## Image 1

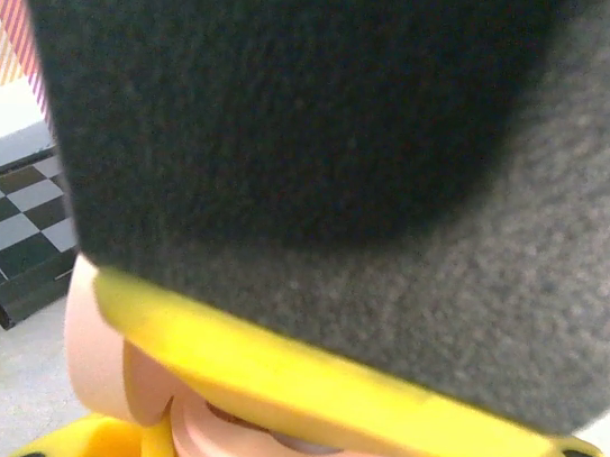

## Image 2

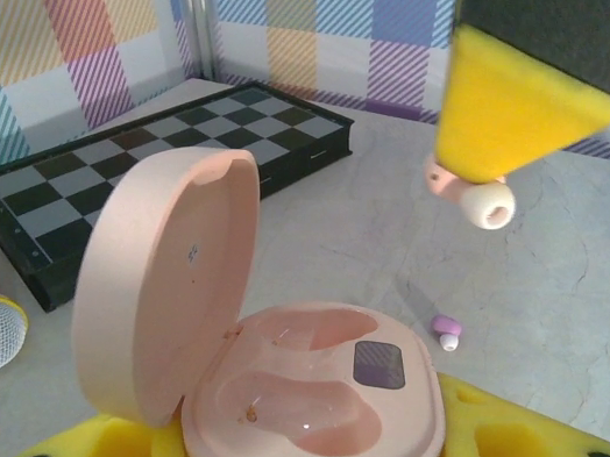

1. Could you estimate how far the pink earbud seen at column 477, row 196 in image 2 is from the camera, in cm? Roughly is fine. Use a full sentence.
The camera sees the pink earbud seen at column 477, row 196 in image 2 at a depth of 11 cm.
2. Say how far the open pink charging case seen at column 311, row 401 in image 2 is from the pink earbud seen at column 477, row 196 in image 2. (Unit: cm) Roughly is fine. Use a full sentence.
A string stretched from the open pink charging case seen at column 311, row 401 in image 2 to the pink earbud seen at column 477, row 196 in image 2 would measure 7 cm.
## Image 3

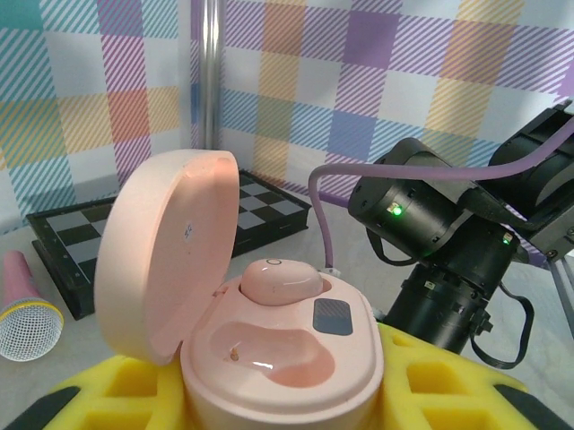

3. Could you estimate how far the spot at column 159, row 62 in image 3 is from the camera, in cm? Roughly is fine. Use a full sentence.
Seen from the camera, the spot at column 159, row 62 in image 3 lies at a depth of 67 cm.
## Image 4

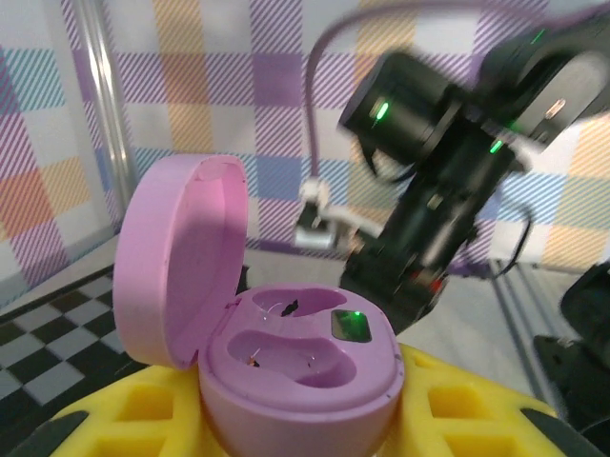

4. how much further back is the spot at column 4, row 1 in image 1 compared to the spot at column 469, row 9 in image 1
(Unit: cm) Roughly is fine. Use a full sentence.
The spot at column 4, row 1 in image 1 is more remote from the camera than the spot at column 469, row 9 in image 1 by 49 cm.
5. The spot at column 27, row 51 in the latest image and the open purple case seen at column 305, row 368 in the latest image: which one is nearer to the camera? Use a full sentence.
The nearer to the camera, of the spot at column 27, row 51 in the latest image and the open purple case seen at column 305, row 368 in the latest image, is the open purple case seen at column 305, row 368 in the latest image.
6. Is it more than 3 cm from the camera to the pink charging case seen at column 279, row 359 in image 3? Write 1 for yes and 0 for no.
1
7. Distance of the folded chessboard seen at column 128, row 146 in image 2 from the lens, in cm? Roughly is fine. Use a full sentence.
Measured from the camera, the folded chessboard seen at column 128, row 146 in image 2 is 48 cm away.
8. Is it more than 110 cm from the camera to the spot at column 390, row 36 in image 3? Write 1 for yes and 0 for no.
0
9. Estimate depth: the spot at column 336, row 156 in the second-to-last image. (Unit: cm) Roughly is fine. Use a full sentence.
Measured from the camera, the spot at column 336, row 156 in the second-to-last image is 74 cm away.
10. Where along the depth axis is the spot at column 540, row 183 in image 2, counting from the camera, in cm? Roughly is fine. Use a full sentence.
The spot at column 540, row 183 in image 2 has a depth from the camera of 49 cm.
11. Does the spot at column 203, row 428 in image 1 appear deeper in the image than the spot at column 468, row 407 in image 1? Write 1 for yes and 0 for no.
1
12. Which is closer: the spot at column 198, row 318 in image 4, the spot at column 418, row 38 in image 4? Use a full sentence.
Depth-wise, of the spot at column 198, row 318 in image 4 and the spot at column 418, row 38 in image 4, the nearer is the spot at column 198, row 318 in image 4.
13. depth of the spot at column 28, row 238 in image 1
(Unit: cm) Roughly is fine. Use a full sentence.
The spot at column 28, row 238 in image 1 appears at a camera distance of 35 cm.
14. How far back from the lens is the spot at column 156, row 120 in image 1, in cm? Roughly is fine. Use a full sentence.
The distance between the lens and the spot at column 156, row 120 in image 1 is 3 cm.
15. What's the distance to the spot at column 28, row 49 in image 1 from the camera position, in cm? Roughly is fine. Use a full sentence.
The spot at column 28, row 49 in image 1 has a depth from the camera of 55 cm.
